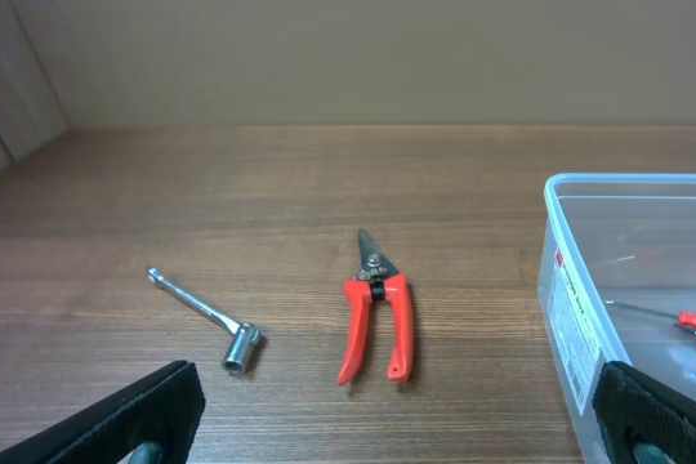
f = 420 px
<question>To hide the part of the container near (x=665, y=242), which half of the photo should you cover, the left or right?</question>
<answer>right</answer>
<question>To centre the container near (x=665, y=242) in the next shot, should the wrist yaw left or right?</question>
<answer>right</answer>
